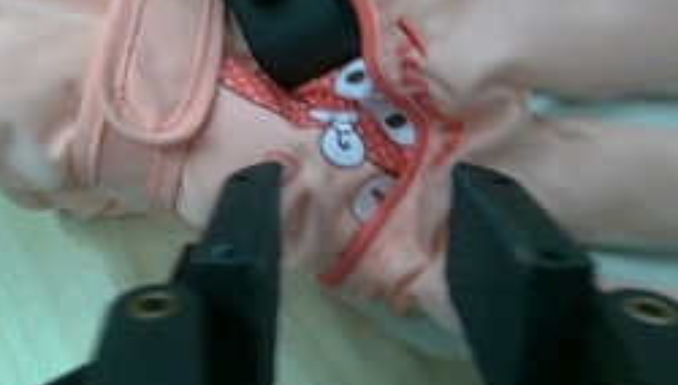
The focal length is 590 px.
**Question:** what depth is the glove at [579, 17] at
**Answer:** 0.084 meters

**Question:** Which is the closer of the two, the surface at [486, 145] or the surface at [155, 63]?
**Answer:** the surface at [486, 145]

**Question:** Of the surface at [402, 147] and the surface at [150, 231], which lies nearer to the camera?
**Answer:** the surface at [402, 147]

**Question:** Based on this photo, what's the distance between the surface at [402, 147] and the glove at [579, 17]?
**Answer:** 0.047 meters

**Question:** What is the distance between the camera and the surface at [568, 109]?
**Answer:** 0.091 meters

**Question:** Is the surface at [80, 42] farther from the camera than the surface at [646, 69]? Return a boolean.
**Answer:** true

